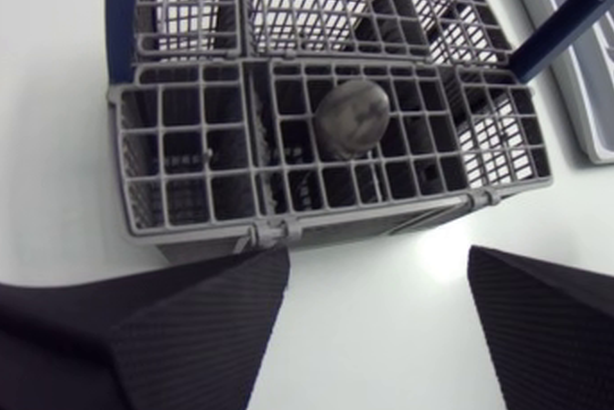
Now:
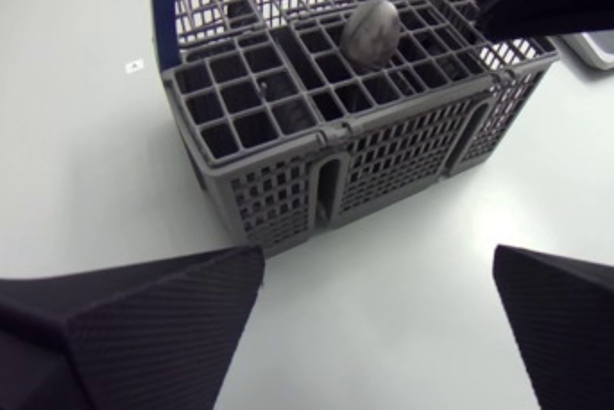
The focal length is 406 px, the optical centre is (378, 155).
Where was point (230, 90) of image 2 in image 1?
[175, 137]
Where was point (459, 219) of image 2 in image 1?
[386, 281]
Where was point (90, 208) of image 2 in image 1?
[31, 151]
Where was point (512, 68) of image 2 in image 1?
[493, 191]
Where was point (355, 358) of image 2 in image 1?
hidden
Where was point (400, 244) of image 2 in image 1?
[319, 290]
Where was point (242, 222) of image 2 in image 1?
[163, 254]
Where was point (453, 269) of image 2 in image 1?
[362, 330]
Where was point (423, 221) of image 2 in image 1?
[350, 273]
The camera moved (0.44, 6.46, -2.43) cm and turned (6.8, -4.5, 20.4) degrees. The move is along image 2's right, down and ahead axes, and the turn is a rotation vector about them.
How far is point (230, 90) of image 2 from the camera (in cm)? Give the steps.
Match in image 1: (175, 137)
Lens distortion: too large to triangulate
Depth ≈ 17.0 cm
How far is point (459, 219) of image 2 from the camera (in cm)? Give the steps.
Match in image 1: (386, 281)
Lens distortion: small
Without the rotation = (386, 281) rotated by (-6.8, 4.5, -20.4) degrees = (473, 319)
Parallax in y = 319 − 219 = 100 px
Pixels from centre = 319 − 155 = 164 px
Depth = (focal length × move down − pixels from centre × move ahead) / parallax = (406 × 6.46 − 164 × (-2.43)) / 100 = (2622.76 − (-398.52)) / 100 = 3021.28 / 100 = 30.2 cm
